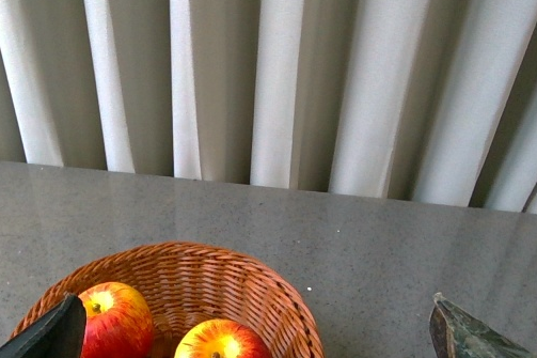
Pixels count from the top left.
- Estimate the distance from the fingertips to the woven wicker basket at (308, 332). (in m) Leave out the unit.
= 0.238
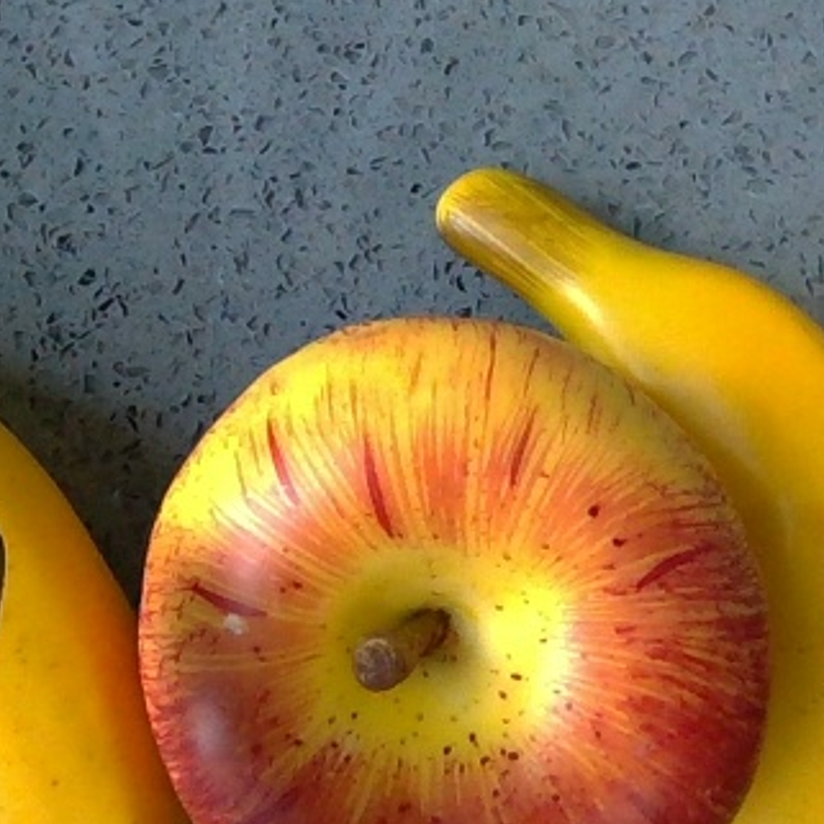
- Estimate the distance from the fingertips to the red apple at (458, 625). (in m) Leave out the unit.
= 0.015
